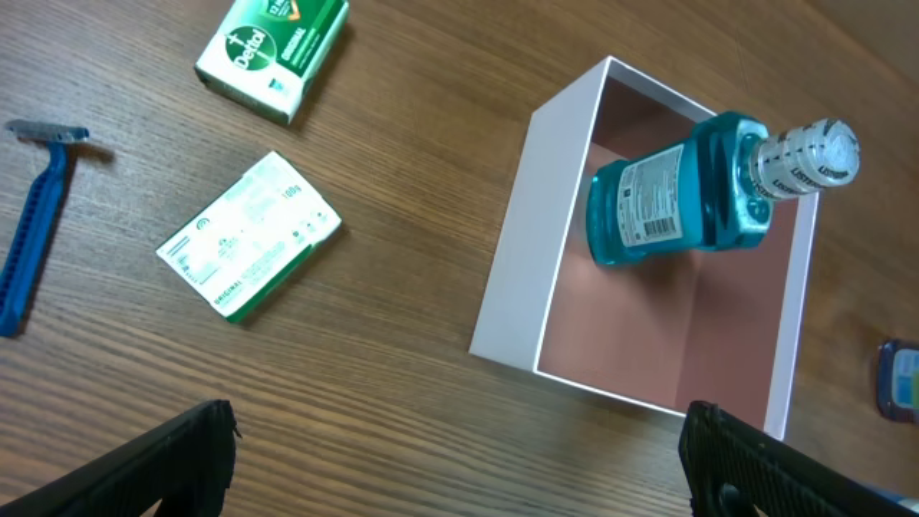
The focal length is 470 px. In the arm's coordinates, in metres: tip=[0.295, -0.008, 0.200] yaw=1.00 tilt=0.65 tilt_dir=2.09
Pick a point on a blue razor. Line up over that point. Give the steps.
Blue razor: at (59, 135)
Spot straight below the gripper: (346, 346)
Error right in the image: about -0.152 m
Error up in the image: about 0.111 m
Image right, in the arm's axes = (cos(yaw), sin(yaw)) = (cos(1.00), sin(1.00)) = (0.540, 0.841)
Image up, in the arm's axes = (-sin(yaw), cos(yaw)) = (-0.841, 0.540)
Move = error right * image right + error up * image up = -0.152 * (0.540, 0.841) + 0.111 * (-0.841, 0.540) = (-0.175, -0.068) m
Goal = tip + move = (0.295, -0.008) + (-0.175, -0.068) = (0.120, -0.076) m
Length of the move = sqrt((-0.175)^2 + (-0.068)^2) = 0.188 m
Lined up to begin with (within 0.02 m)? 0.188 >= 0.02, so no
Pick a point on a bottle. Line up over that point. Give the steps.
Bottle: at (681, 200)
Spot straight below the gripper: (346, 346)
Error right in the image: about 0.178 m
Error up in the image: about 0.088 m
Image right, in the arm's axes = (cos(yaw), sin(yaw)) = (cos(1.00), sin(1.00)) = (0.540, 0.841)
Image up, in the arm's axes = (-sin(yaw), cos(yaw)) = (-0.841, 0.540)
Move = error right * image right + error up * image up = 0.178 * (0.540, 0.841) + 0.088 * (-0.841, 0.540) = (0.022, 0.197) m
Goal = tip + move = (0.295, -0.008) + (0.022, 0.197) = (0.317, 0.189) m
Length of the move = sqrt(0.022^2 + 0.197^2) = 0.198 m
Lined up to begin with (within 0.02 m)? 0.198 >= 0.02, so no
